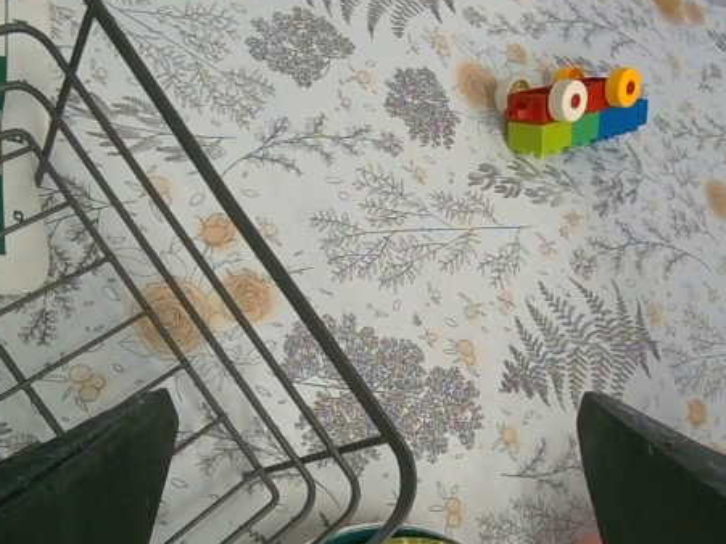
<question>In terms of depth, which comes first from the camera: pixel 430,32 or pixel 475,496?</question>
<answer>Pixel 475,496.</answer>
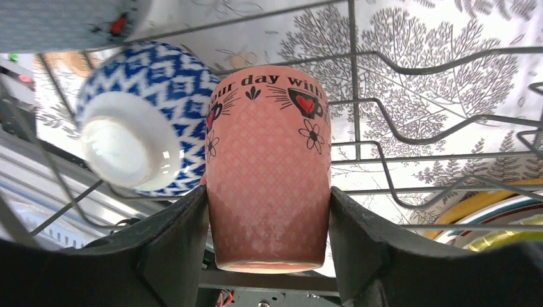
<question>In terms of depth, which comes first from the camera: pixel 406,222 or pixel 227,204?</question>
<answer>Pixel 227,204.</answer>
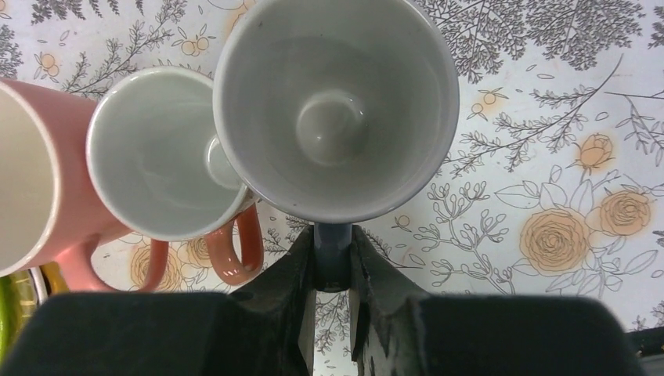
<question>In terms of depth, which comes first from the camera: pixel 387,166 or pixel 557,27?</question>
<answer>Pixel 387,166.</answer>
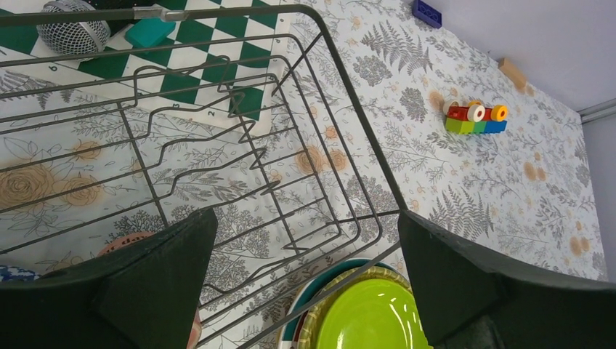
<question>In terms of depth, which comes first from the camera: pixel 439,26 or pixel 77,113?</question>
<answer>Pixel 77,113.</answer>
